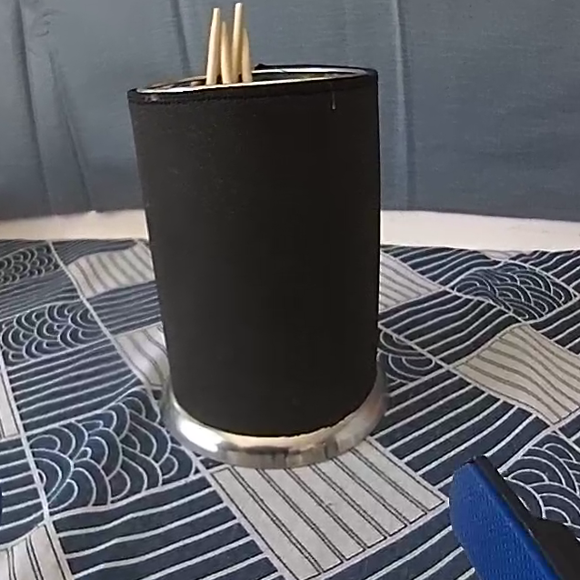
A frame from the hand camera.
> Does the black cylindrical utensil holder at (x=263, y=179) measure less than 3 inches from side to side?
No
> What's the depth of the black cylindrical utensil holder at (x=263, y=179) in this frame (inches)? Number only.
7.6
